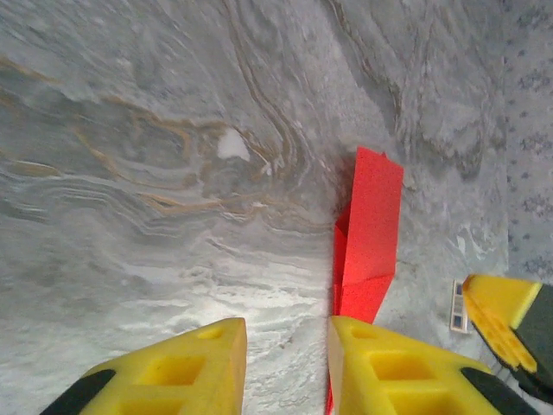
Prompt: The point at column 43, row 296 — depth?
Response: I'd estimate 128 mm.

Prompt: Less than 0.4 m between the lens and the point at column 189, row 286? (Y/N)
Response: Y

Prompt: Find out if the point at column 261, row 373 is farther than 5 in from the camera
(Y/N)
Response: Y

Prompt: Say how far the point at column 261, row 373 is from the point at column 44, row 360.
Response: ~115 mm

